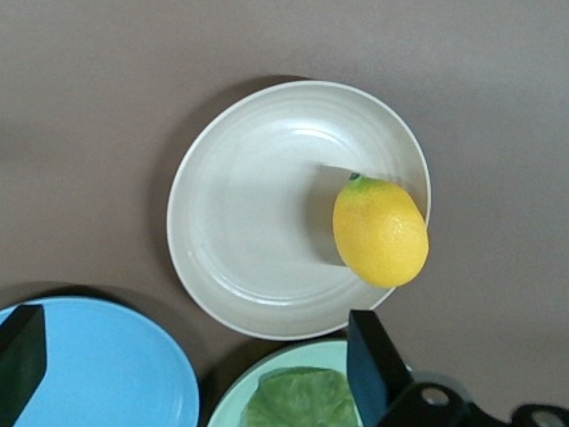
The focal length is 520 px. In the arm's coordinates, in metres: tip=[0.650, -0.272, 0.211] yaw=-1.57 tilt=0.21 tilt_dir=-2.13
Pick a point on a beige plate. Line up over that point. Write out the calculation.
Beige plate: pixel (252, 214)
Where the gripper would land: (161, 169)
Gap right in the image ≈ 0.065 m
Gap up in the image ≈ -0.037 m
Image right, in the arm's axes = (cos(yaw), sin(yaw)) = (cos(-1.57), sin(-1.57)) = (0.001, -1.000)
Image up, in the arm's axes = (-sin(yaw), cos(yaw)) = (1.000, 0.001)
Move = gap right × image right + gap up × image up = 0.065 × (0.001, -1.000) + (-0.037) × (1.000, 0.001) = (-0.037, -0.065) m
Target = tip + move = (0.650, -0.272) + (-0.037, -0.065) = (0.613, -0.337) m
Length of the move = √((-0.037)² + (-0.065)²) = 0.075 m
Lined up before moving (within 0.02 m)? 0.075 ≥ 0.02, so no
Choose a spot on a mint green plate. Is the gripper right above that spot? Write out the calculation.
Mint green plate: pixel (234, 423)
Where the gripper would land: (161, 169)
Gap right in the image ≈ 0.047 m
Gap up in the image ≈ -0.215 m
Image right, in the arm's axes = (cos(yaw), sin(yaw)) = (cos(-1.57), sin(-1.57)) = (0.001, -1.000)
Image up, in the arm's axes = (-sin(yaw), cos(yaw)) = (1.000, 0.001)
Move = gap right × image right + gap up × image up = 0.047 × (0.001, -1.000) + (-0.215) × (1.000, 0.001) = (-0.215, -0.047) m
Target = tip + move = (0.650, -0.272) + (-0.215, -0.047) = (0.435, -0.319) m
Length of the move = √((-0.215)² + (-0.047)²) = 0.220 m
Lined up (within 0.02 m)? 0.220 ≥ 0.02, so no
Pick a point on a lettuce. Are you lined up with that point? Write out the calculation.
Lettuce: pixel (300, 413)
Where the gripper would land: (161, 169)
Gap right in the image ≈ 0.102 m
Gap up in the image ≈ -0.211 m
Image right, in the arm's axes = (cos(yaw), sin(yaw)) = (cos(-1.57), sin(-1.57)) = (0.001, -1.000)
Image up, in the arm's axes = (-sin(yaw), cos(yaw)) = (1.000, 0.001)
Move = gap right × image right + gap up × image up = 0.102 × (0.001, -1.000) + (-0.211) × (1.000, 0.001) = (-0.211, -0.102) m
Target = tip + move = (0.650, -0.272) + (-0.211, -0.102) = (0.439, -0.374) m
Length of the move = √((-0.211)² + (-0.102)²) = 0.234 m
Lined up (within 0.02 m)? 0.234 ≥ 0.02, so no
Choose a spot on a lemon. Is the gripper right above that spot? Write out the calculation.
Lemon: pixel (379, 232)
Where the gripper would land: (161, 169)
Gap right in the image ≈ 0.140 m
Gap up in the image ≈ -0.038 m
Image right, in the arm's axes = (cos(yaw), sin(yaw)) = (cos(-1.57), sin(-1.57)) = (0.001, -1.000)
Image up, in the arm's axes = (-sin(yaw), cos(yaw)) = (1.000, 0.001)
Move = gap right × image right + gap up × image up = 0.140 × (0.001, -1.000) + (-0.038) × (1.000, 0.001) = (-0.038, -0.140) m
Target = tip + move = (0.650, -0.272) + (-0.038, -0.140) = (0.612, -0.412) m
Length of the move = √((-0.038)² + (-0.140)²) = 0.145 m
Lined up (within 0.02 m)? 0.145 ≥ 0.02, so no
